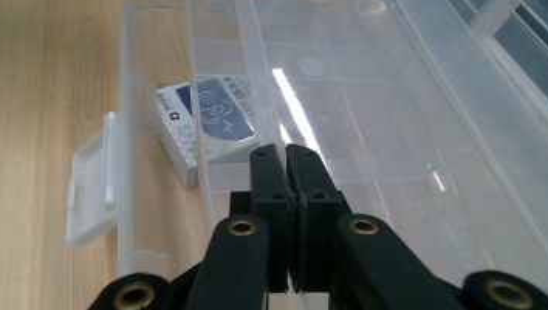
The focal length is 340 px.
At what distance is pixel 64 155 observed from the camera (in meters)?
0.277

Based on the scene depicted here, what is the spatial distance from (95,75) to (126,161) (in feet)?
0.627

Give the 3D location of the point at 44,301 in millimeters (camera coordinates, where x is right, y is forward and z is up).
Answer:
(-156, 219, -99)

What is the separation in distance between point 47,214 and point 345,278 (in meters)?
0.261

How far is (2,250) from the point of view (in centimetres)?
22.7

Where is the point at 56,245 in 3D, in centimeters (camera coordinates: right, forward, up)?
(-16.1, 23.9, -6.7)

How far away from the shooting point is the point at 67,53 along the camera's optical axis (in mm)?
339

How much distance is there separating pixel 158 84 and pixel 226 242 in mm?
319

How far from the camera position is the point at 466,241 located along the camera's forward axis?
0.198m

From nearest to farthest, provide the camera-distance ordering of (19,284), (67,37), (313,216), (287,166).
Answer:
(313,216) < (287,166) < (19,284) < (67,37)

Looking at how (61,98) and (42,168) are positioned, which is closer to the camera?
(42,168)

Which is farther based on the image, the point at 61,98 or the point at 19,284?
the point at 61,98

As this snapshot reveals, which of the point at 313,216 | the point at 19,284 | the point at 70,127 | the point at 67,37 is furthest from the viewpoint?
the point at 67,37

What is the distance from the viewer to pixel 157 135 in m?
0.310

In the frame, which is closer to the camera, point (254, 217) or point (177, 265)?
point (254, 217)

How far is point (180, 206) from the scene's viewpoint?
28.5 centimetres

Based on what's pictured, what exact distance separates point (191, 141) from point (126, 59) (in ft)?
0.273

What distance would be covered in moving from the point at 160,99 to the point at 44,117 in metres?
0.109

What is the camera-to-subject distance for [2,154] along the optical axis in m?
0.263

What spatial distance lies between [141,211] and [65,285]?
0.073 meters

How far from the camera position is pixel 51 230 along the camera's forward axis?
0.802 feet

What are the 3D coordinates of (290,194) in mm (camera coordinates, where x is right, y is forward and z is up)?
(4, 86, -10)

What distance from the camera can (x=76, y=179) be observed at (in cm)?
22.3
